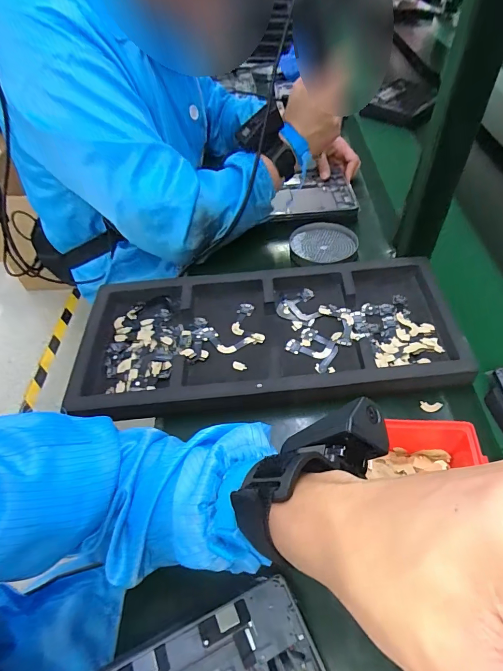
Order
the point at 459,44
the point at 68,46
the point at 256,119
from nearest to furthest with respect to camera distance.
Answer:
the point at 459,44
the point at 68,46
the point at 256,119

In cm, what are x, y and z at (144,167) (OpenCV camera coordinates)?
(-13.2, -21.2, 55.5)

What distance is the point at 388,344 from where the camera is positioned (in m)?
0.46

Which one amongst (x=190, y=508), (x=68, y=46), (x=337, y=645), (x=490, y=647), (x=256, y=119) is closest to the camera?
(x=490, y=647)

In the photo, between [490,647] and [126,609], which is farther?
[126,609]

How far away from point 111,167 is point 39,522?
17.62 inches

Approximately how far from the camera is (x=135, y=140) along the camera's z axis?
1.808ft

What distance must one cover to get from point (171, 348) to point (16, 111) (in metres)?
0.35

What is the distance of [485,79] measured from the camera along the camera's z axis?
386mm

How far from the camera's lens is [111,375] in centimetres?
49.0

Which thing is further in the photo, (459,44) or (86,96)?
(86,96)

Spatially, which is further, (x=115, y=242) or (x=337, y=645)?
(x=115, y=242)

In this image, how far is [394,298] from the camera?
1.699 feet

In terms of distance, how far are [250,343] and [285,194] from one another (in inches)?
14.71

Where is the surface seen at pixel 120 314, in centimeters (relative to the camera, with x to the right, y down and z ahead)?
(-17.7, -2.1, 56.3)

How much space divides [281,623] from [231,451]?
170 mm

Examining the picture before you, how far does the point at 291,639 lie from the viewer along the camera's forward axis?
253 mm

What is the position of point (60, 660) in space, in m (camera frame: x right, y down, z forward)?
(-0.195, 0.338, 0.363)

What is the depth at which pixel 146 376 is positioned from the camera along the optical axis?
0.48 meters

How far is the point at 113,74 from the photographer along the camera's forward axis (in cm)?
54.6

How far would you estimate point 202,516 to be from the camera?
7.54 inches

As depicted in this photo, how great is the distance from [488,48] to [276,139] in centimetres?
30.7

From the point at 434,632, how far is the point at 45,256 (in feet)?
2.79
